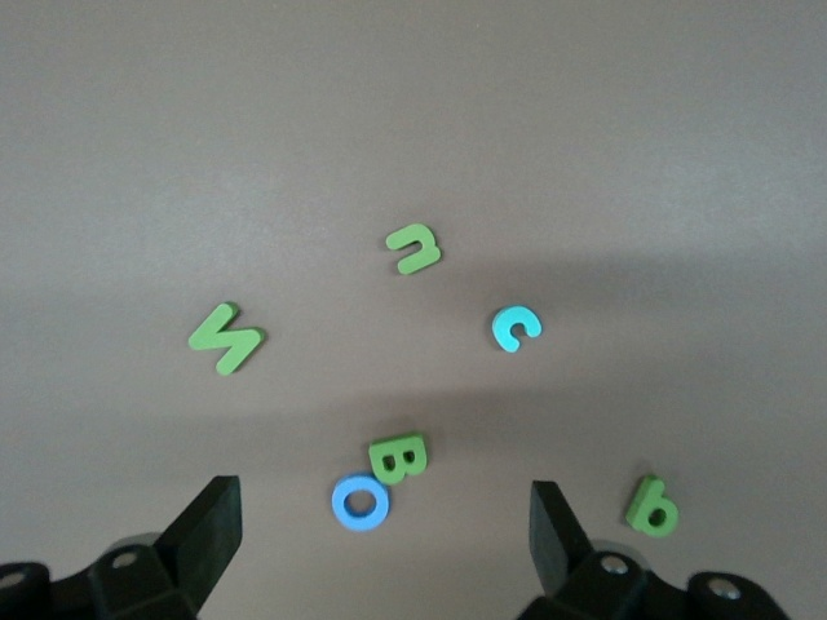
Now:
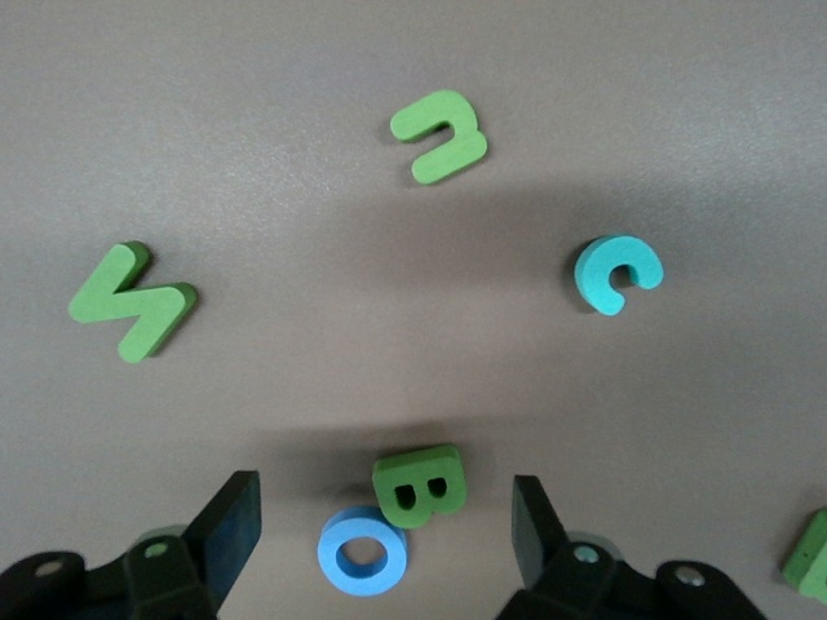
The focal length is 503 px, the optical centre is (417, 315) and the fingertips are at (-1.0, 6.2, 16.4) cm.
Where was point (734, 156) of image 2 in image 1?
[583, 257]
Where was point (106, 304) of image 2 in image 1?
[211, 339]
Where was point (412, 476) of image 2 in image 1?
[393, 449]
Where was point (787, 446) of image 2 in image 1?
[623, 434]
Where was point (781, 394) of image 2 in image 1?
[617, 402]
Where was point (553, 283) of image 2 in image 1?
[479, 333]
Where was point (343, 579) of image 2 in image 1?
[347, 519]
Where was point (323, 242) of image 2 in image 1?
[344, 305]
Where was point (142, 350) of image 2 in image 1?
[231, 368]
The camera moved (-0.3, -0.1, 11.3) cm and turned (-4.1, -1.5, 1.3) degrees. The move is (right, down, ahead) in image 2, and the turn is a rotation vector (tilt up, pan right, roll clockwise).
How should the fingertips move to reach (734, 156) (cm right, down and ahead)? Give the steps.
Match in image 1: (583, 257)
Lens distortion: small
Without the rotation = (583, 257) rotated by (4.1, 1.5, -1.3) degrees = (598, 215)
Parallax in x = 598 - 734 = -136 px
Pixels from centre = 598 - 417 = 181 px
Depth = (focal length × move right - pixels from centre × move ahead) / parallax = (503 × (-0.3) - 181 × 11.3) / (-136) = (-150.9 - 2045.3) / (-136) = -2196.2 / (-136) = 16.1 cm
Right of the camera = (x - centre x) × depth / focal length = (734 - 417) × 16.1 / 503 = 10.1 cm
Down from the camera = (y - centre y) × depth / focal length = (156 - 315) × 16.1 / 503 = -5.1 cm
Offset = (right, down, depth) - fingertips = (10.1, -5.1, 16.1) - (-1.0, 6.2, 16.4) = (11.1, -11.3, -0.3) cm
Between the fingers? no
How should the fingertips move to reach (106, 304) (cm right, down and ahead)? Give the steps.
Match in image 1: (211, 339)
Lens distortion: small
Without the rotation = (211, 339) rotated by (4.1, 1.5, -1.3) degrees = (227, 307)
Parallax in x = 227 - 106 = 121 px
Pixels from centre = 227 - 417 = -190 px
Depth = (focal length × move right - pixels from centre × move ahead) / parallax = (503 × (-0.3) - (-190) × 11.3) / 121 = (-150.9 - (-2147)) / 121 = 1996.1 / 121 = 16.5 cm
Right of the camera = (x - centre x) × depth / focal length = (106 - 417) × 16.5 / 503 = -10.2 cm
Down from the camera = (y - centre y) × depth / focal length = (304 - 315) × 16.5 / 503 = -0.4 cm
Offset = (right, down, depth) - fingertips = (-10.2, -0.4, 16.5) - (-1.0, 6.2, 16.4) = (-9.2, -6.6, 0.1) cm
Between the fingers? no
